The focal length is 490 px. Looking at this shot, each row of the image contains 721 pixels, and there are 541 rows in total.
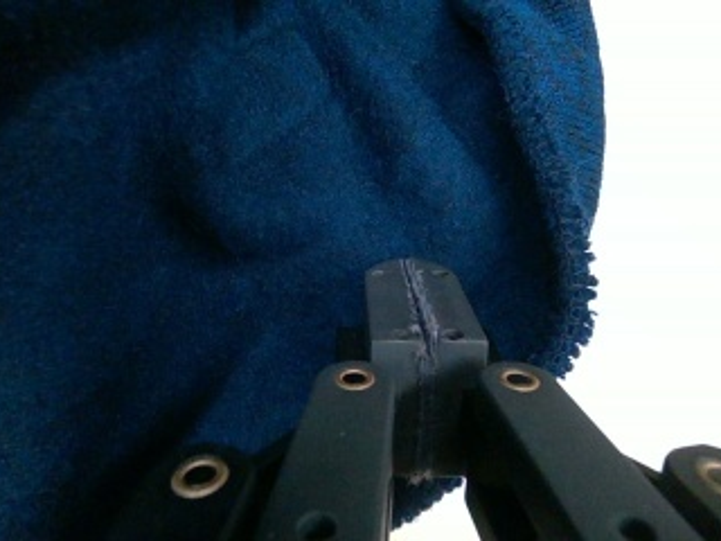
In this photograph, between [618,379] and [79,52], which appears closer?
[79,52]

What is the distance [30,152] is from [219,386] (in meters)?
0.064

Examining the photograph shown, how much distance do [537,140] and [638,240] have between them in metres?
0.051

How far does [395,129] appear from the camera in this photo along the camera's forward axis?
0.396 ft

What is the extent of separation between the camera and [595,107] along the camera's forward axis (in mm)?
116

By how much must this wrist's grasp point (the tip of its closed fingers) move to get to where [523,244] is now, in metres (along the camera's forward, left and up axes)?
(-0.003, -0.027, 0.013)

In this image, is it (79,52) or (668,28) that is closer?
(79,52)

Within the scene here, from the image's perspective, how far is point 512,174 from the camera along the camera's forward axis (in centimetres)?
11.5

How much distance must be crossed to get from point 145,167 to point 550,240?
0.092 meters

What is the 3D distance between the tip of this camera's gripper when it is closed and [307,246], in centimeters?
2.6

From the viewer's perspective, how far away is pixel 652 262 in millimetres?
133

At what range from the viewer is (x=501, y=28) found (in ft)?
0.375

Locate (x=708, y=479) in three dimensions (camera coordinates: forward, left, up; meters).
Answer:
(0.056, -0.041, -0.024)

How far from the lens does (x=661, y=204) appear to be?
13.6 centimetres

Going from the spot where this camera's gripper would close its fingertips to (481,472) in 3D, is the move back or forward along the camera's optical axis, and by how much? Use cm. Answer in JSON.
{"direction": "back", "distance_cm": 4.0}

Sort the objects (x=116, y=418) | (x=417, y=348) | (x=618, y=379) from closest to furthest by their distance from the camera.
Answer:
(x=417, y=348) → (x=116, y=418) → (x=618, y=379)

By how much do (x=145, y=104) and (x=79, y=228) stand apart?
3.2 centimetres

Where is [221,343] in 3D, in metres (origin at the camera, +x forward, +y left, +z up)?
(0.106, 0.030, -0.016)

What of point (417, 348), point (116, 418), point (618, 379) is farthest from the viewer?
point (618, 379)

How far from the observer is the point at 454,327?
0.258 ft

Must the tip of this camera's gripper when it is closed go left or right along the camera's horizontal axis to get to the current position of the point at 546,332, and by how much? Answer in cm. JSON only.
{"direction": "right", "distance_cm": 3.0}

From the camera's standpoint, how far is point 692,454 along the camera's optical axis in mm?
60

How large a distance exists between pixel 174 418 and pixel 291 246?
4.4cm

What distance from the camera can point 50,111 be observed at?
0.105m

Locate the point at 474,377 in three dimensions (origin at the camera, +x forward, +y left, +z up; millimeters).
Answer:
(76, -18, -17)

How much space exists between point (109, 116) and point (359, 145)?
0.190 feet

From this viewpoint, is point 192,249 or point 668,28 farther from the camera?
point 668,28
